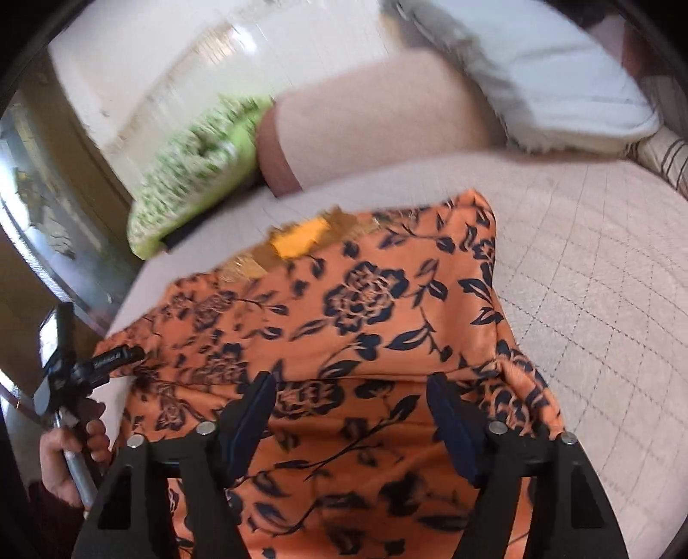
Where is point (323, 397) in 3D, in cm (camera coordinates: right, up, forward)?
(-1.8, -7.1, 18.6)

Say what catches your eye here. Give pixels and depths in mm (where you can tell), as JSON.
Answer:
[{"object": "white pillow", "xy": [559, 86]}, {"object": "garment", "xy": [361, 310], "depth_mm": 219}]

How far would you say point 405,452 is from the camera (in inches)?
5.38

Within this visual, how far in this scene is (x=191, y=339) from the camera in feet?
0.949

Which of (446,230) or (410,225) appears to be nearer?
(446,230)

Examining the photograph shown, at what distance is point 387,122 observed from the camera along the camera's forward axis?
394mm

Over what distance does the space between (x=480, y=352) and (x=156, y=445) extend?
16.8 cm

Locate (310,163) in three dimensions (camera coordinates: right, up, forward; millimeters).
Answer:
(-76, 279, 474)

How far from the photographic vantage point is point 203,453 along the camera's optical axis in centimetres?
6.0

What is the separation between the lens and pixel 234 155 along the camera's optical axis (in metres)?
0.430

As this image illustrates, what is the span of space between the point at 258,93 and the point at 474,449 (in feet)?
3.077

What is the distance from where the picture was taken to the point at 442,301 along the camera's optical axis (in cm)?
19.2

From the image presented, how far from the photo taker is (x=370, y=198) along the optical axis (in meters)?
0.374

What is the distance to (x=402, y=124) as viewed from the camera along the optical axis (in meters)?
0.389

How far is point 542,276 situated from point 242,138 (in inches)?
23.50

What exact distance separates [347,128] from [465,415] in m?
0.502

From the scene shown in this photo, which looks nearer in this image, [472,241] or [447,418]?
[447,418]

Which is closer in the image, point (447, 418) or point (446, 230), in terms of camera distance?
point (447, 418)
